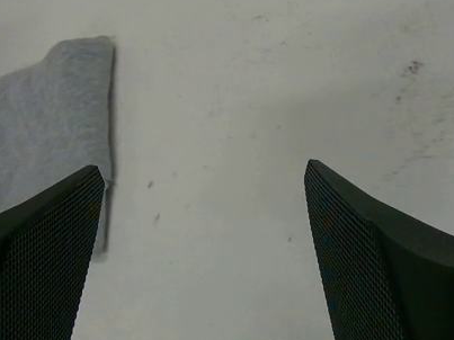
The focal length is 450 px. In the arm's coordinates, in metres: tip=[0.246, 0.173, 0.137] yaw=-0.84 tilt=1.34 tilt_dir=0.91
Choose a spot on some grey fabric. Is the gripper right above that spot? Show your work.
Grey fabric: at (41, 128)
Going straight down, the gripper lands at: (348, 219)
Gap right in the picture ≈ -0.263 m
Gap up in the picture ≈ 0.108 m
Picture right, in the arm's axes = (cos(yaw), sin(yaw)) = (cos(-0.84), sin(-0.84)) = (0.667, -0.745)
Picture up, in the arm's axes = (-sin(yaw), cos(yaw)) = (0.745, 0.667)
Move = gap right × picture right + gap up × picture up = -0.263 × (0.667, -0.745) + 0.108 × (0.745, 0.667) = (-0.095, 0.268) m
Goal = tip + move = (0.246, 0.173) + (-0.095, 0.268) = (0.151, 0.441) m
Length of the move = √((-0.095)² + 0.268²) = 0.284 m
Lined up (within 0.02 m)? 0.284 ≥ 0.02, so no
